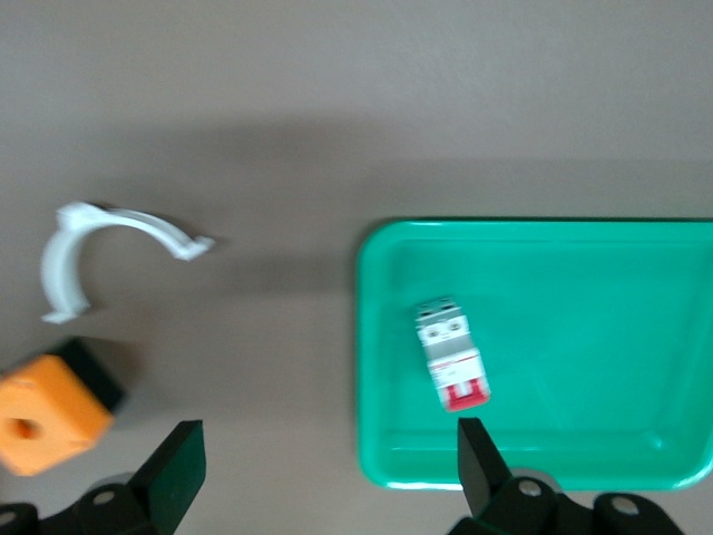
The camera's distance to the surface at (351,266) comes out to 35.8 centimetres.
The camera's distance to the surface at (287,347) comes out to 38.6 centimetres.
A string stretched from the surface at (554,263) to the surface at (84,104) would measure 38.3 centimetres.
The surface at (84,104) lies at roughly 31.3 centimetres from the camera.
The distance of the surface at (36,193) from the surface at (133,322) is about 12.7 centimetres.
The camera's distance to the surface at (409,62) comes out to 30.1 centimetres.
The depth of the surface at (36,193) is 33.7 centimetres.
In this image, the depth of the surface at (554,263) is roughly 35.5 centimetres.
